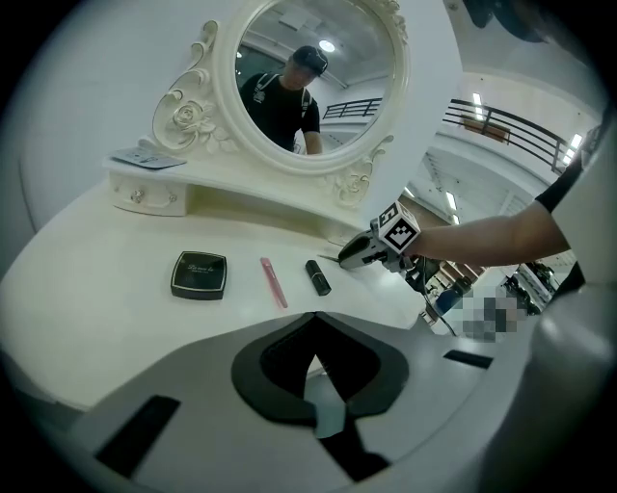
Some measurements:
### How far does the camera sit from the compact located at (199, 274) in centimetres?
It's about 15.4 cm away.

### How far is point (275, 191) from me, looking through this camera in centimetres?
I'd say 34.0 cm.

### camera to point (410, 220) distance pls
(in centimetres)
It's about 25.3 cm away.

